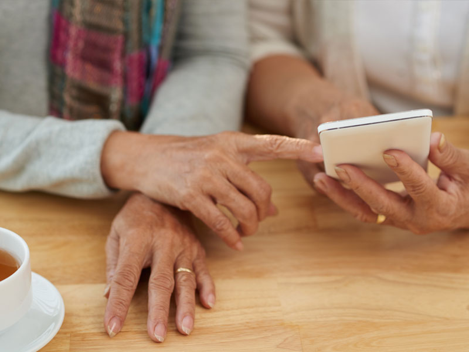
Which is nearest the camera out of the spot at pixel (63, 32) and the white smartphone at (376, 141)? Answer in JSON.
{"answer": "white smartphone at (376, 141)"}

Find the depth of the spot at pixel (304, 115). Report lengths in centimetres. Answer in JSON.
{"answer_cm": 68.2}

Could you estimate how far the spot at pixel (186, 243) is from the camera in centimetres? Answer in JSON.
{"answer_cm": 57.1}

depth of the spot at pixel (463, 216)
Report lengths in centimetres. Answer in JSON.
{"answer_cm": 57.2}

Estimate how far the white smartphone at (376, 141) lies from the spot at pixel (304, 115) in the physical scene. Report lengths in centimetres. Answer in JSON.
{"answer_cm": 16.9}

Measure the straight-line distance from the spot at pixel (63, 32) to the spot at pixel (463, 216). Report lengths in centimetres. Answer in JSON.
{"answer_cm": 36.3}

